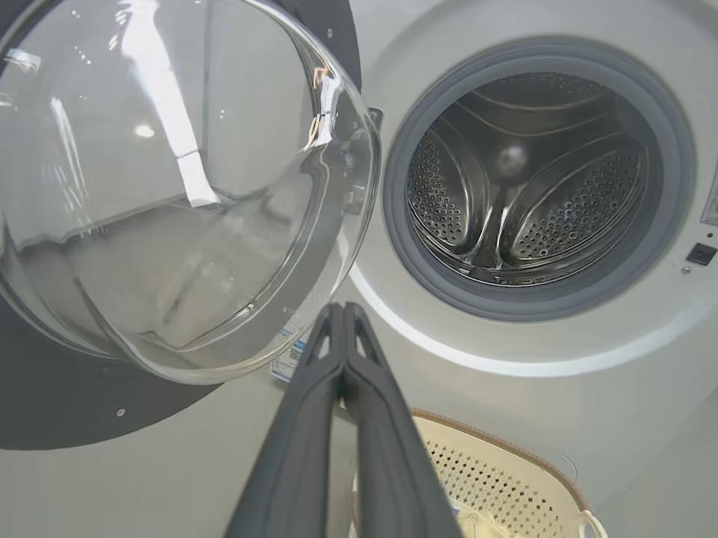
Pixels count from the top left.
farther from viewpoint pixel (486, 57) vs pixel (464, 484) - Pixel (464, 484)
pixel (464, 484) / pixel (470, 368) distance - 0.188 m
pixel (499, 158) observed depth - 0.729 m
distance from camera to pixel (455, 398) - 0.578 m
